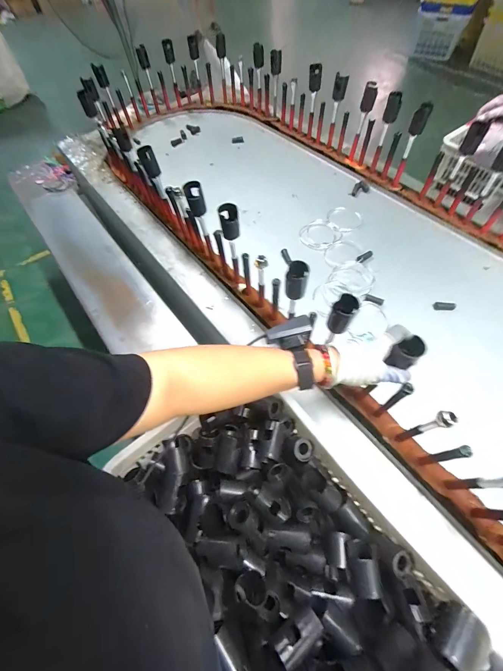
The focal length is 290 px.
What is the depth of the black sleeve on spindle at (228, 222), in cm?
62.0
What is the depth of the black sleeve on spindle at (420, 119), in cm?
78.0
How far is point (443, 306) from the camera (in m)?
0.722
